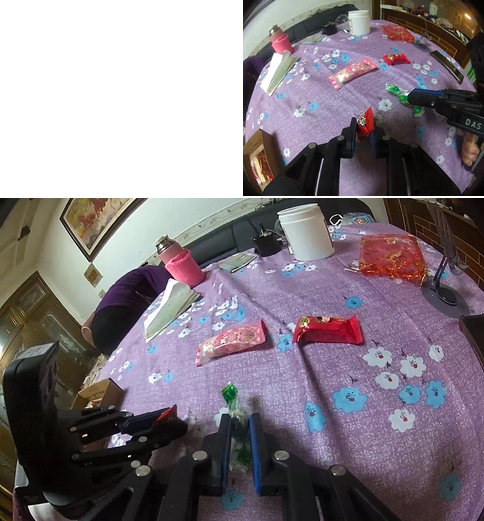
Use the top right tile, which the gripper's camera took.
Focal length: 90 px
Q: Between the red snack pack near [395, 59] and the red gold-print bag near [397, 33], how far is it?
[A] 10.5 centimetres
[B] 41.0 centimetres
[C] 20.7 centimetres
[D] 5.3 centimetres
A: [C] 20.7 centimetres
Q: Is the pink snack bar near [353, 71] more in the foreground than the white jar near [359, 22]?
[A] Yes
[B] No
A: [A] Yes
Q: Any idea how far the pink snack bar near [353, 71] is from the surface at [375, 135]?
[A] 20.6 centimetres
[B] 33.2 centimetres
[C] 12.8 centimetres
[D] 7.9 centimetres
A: [C] 12.8 centimetres
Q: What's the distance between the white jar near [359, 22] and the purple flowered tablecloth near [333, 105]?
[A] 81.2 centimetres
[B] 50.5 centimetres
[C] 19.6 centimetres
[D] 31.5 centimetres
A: [D] 31.5 centimetres
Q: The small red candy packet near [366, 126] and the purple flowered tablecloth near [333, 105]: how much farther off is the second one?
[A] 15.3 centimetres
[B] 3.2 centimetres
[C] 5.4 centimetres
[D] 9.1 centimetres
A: [C] 5.4 centimetres
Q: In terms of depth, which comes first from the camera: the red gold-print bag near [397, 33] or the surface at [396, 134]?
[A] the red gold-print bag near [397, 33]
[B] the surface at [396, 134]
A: [B] the surface at [396, 134]
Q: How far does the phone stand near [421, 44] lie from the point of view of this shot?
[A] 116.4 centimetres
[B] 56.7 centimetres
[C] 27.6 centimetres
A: [C] 27.6 centimetres
